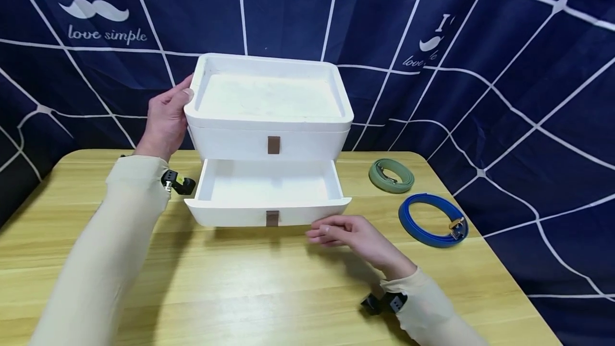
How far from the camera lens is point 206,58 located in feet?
1.408

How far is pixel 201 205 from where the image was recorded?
354 mm

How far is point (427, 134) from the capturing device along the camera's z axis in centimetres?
66.8

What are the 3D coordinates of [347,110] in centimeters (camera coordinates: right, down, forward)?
(8.3, -12.0, 39.3)

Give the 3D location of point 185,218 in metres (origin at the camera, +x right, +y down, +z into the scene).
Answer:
(-0.243, 0.108, 0.476)

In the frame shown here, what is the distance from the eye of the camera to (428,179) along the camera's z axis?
667 millimetres

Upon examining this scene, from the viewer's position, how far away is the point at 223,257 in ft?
1.425

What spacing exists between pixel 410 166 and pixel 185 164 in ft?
2.192

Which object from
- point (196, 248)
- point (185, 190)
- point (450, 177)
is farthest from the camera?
point (450, 177)

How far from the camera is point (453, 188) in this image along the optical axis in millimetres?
620

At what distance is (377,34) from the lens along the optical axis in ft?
1.425

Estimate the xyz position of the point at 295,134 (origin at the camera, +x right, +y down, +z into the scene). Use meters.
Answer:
(-0.009, -0.072, 0.378)

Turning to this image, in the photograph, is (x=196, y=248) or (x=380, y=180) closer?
(x=196, y=248)

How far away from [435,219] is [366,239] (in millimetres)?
331

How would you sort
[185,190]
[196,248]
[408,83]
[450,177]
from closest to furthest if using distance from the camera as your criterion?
[185,190]
[196,248]
[408,83]
[450,177]

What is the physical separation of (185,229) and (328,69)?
0.476 meters

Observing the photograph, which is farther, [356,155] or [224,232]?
[356,155]

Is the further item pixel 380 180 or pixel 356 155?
pixel 356 155

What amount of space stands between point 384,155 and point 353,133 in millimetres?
156

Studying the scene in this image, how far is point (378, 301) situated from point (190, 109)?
44.3 centimetres

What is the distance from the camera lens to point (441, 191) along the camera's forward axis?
0.628 meters

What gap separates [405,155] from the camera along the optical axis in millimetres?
731

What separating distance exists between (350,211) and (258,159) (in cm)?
28.9
